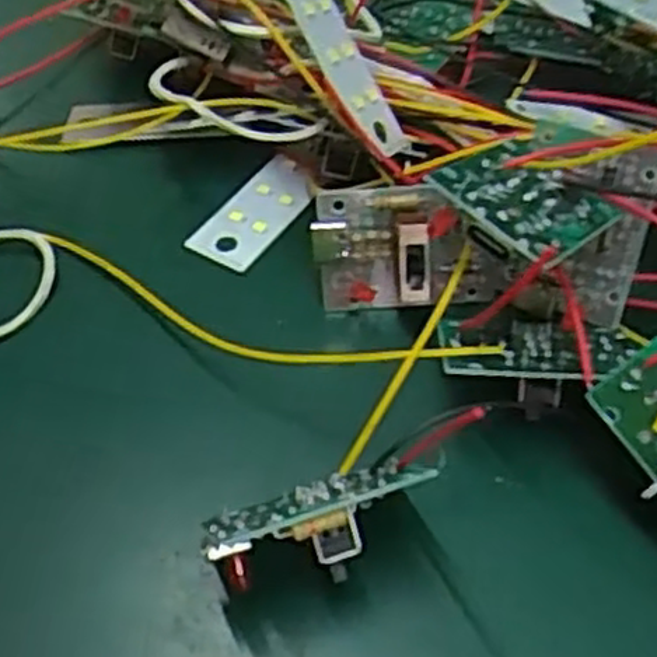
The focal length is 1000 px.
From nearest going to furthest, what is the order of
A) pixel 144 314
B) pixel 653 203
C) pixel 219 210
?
pixel 653 203 → pixel 144 314 → pixel 219 210

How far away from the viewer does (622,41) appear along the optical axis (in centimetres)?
22.3

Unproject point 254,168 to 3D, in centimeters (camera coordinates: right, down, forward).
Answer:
(-1.8, -3.8, 23.6)

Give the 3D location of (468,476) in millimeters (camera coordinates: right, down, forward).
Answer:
(25, 27, 182)

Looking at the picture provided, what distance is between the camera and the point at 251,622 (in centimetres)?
17.1

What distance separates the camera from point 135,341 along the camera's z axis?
20.1cm

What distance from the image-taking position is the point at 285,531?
0.153m

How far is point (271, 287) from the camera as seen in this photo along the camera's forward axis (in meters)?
0.215

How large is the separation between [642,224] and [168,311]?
0.093m

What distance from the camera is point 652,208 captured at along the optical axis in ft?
0.600

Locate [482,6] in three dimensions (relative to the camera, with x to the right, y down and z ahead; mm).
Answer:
(38, -80, 244)

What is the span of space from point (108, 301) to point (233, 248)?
30 mm

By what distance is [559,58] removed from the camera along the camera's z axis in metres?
0.250

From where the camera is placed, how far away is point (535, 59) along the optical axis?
0.251 meters

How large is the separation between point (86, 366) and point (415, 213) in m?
0.073

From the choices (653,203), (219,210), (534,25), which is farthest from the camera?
(534,25)

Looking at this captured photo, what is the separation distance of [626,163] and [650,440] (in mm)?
53

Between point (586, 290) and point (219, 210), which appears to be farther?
point (219, 210)

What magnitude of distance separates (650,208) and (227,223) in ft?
0.301

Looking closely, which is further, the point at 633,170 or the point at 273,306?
the point at 273,306

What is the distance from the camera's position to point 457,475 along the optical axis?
183 mm

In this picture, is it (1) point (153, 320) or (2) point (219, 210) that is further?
(2) point (219, 210)
